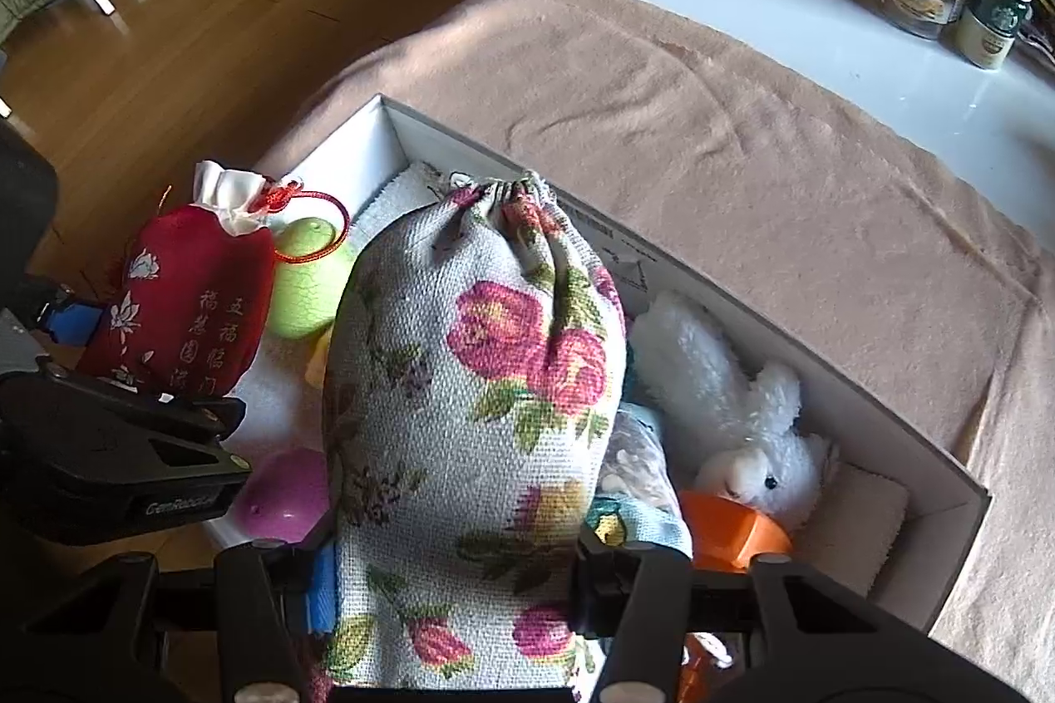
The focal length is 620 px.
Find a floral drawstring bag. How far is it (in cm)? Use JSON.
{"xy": [481, 413], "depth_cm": 10.6}
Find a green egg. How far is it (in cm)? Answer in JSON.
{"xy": [303, 288], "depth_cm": 26.7}
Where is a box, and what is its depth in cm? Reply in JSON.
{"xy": [939, 471], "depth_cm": 18.1}
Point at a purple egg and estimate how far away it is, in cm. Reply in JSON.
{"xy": [282, 496], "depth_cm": 25.1}
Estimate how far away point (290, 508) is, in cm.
25.0
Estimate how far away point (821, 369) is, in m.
0.20
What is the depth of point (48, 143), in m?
1.03
